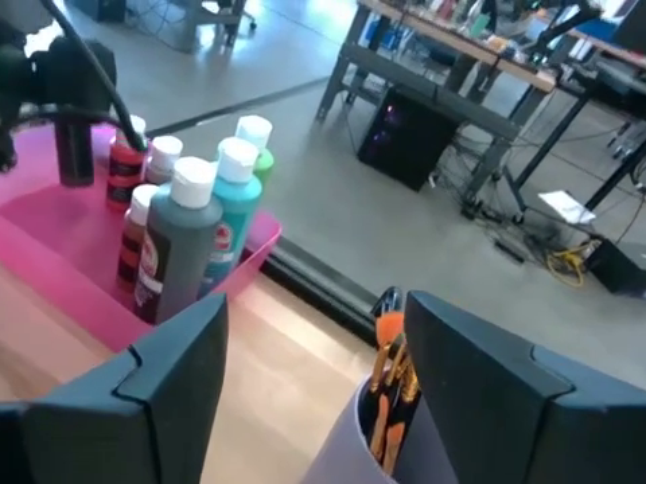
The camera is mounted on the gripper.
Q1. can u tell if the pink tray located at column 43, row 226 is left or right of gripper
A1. Left.

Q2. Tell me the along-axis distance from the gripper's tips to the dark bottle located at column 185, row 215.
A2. Around 18.4 centimetres forward.

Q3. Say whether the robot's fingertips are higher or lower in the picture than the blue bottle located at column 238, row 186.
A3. The robot's fingertips are lower in the picture.

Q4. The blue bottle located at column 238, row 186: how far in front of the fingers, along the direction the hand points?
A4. Around 22.6 centimetres to go.

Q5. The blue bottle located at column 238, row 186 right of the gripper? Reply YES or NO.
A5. NO

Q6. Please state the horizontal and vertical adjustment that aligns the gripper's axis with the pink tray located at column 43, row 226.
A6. In the tool frame, pointing the fingers straight at the pink tray located at column 43, row 226 calls for a shift of 24.7 centimetres left and 8.4 centimetres down.

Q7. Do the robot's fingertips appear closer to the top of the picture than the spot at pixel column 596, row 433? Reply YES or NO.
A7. YES.

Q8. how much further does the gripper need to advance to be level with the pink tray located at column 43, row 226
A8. 30.6 centimetres ahead.

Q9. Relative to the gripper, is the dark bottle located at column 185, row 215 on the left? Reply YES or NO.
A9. YES

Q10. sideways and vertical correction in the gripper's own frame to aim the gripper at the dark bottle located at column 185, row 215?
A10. The in-plane displacement from the gripper axis to the dark bottle located at column 185, row 215 amounts to 7.8 centimetres left and 3.4 centimetres down.

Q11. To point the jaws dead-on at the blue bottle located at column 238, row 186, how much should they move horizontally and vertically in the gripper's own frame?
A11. It's 4.6 centimetres left and 2.4 centimetres down in the gripper's frame.

